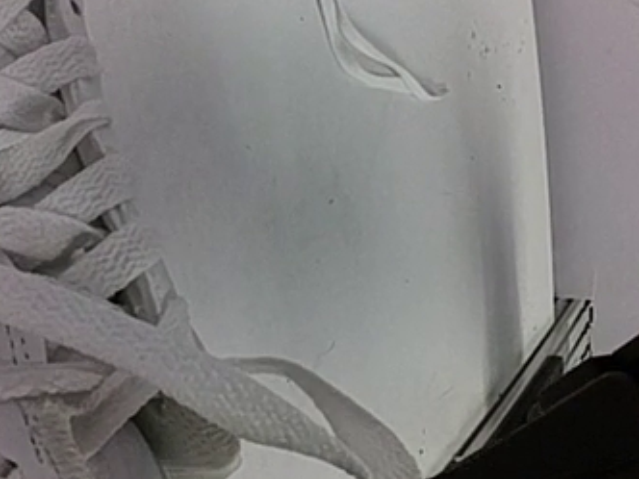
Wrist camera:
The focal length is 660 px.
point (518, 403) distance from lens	54 cm
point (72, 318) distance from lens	9 cm
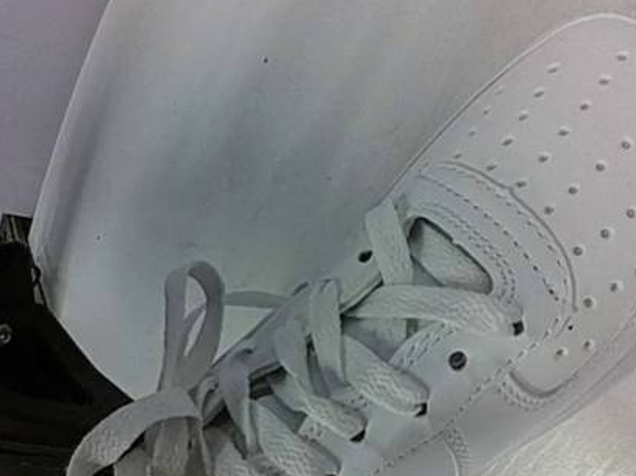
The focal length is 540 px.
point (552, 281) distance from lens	10 cm
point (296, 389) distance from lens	12 cm
